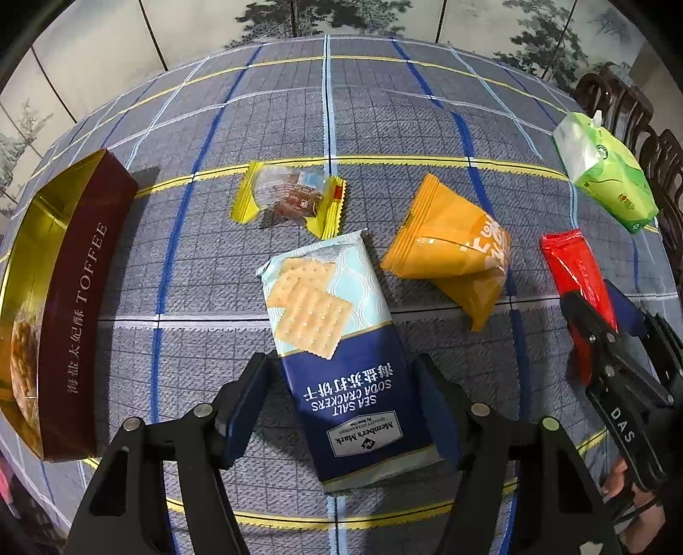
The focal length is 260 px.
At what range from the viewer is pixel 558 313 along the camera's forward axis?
0.128 meters

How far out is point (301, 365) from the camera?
0.108m

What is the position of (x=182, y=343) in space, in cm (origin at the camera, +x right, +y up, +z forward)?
(-8.7, -2.9, 12.3)

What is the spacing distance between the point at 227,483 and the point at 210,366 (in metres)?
0.064

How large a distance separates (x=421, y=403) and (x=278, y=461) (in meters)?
0.074

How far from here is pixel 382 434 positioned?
0.097 meters

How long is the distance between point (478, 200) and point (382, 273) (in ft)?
0.300

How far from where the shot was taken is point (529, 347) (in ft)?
0.400

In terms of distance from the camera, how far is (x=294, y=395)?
0.344 ft

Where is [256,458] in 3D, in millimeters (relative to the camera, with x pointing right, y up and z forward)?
(-41, -83, 105)

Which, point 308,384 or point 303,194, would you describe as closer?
point 308,384

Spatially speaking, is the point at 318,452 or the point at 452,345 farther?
the point at 452,345

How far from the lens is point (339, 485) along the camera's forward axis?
0.092 metres

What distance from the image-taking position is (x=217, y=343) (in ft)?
0.407

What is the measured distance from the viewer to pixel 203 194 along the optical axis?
0.513 ft

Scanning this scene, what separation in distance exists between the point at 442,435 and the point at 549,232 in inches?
6.66

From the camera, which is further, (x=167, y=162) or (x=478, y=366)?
(x=167, y=162)
